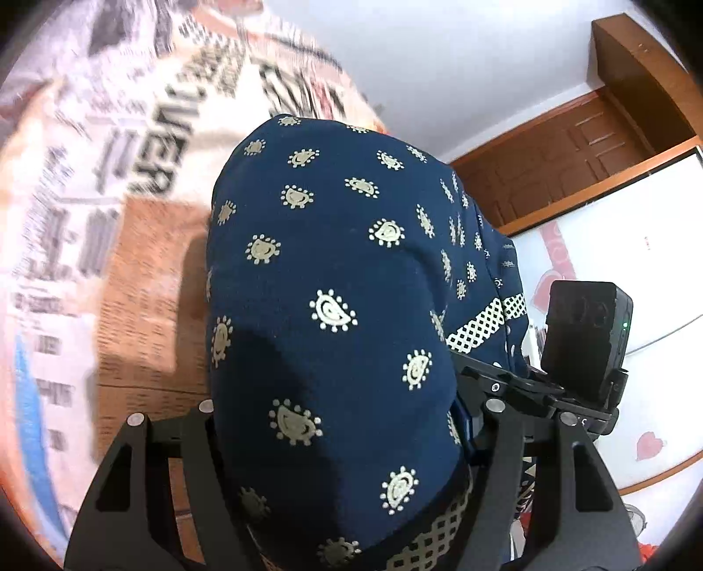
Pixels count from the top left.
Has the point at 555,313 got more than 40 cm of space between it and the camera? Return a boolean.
false
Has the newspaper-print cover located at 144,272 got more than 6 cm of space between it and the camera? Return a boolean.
true
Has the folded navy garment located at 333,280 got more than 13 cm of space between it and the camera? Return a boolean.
false
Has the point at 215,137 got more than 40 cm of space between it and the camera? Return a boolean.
false
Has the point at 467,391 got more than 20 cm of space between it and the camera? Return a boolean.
false
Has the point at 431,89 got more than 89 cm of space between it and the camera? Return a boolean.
true
